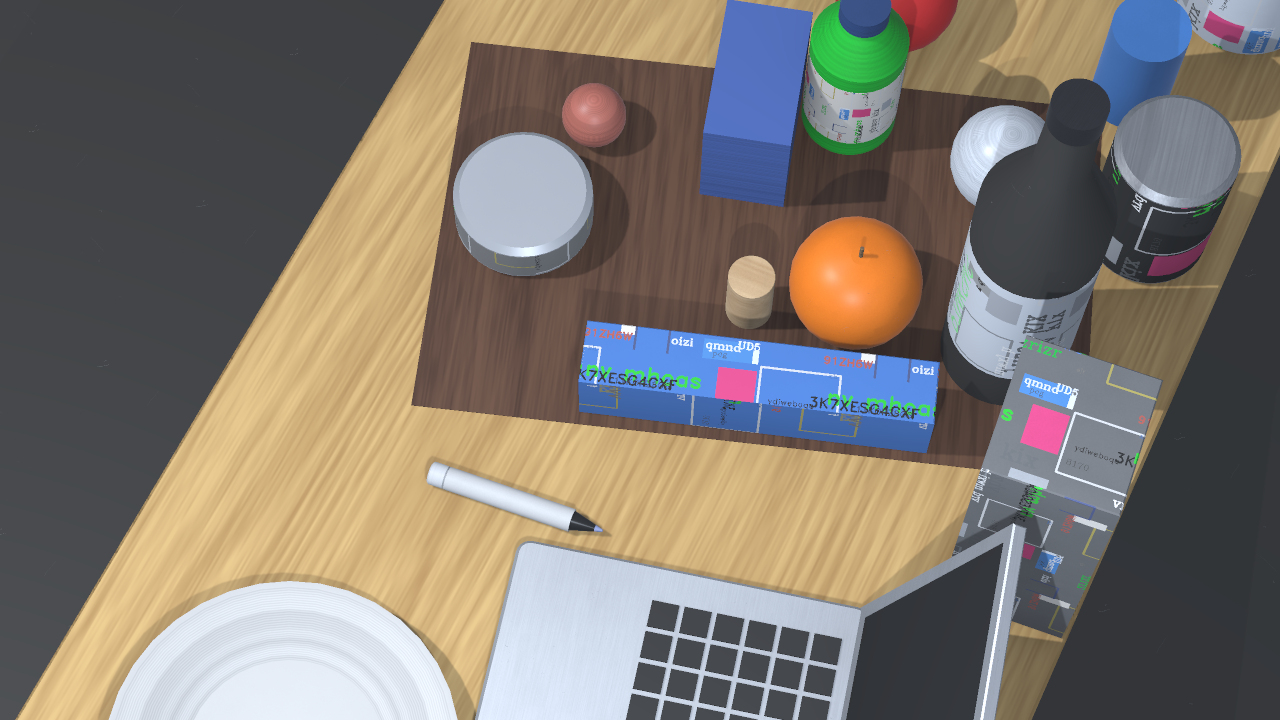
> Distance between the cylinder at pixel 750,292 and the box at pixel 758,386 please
Approximately 0.06 m
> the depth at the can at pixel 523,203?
Approximately 1.65 m
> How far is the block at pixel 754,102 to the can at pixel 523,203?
Approximately 0.15 m
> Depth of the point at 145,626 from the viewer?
Approximately 1.57 m
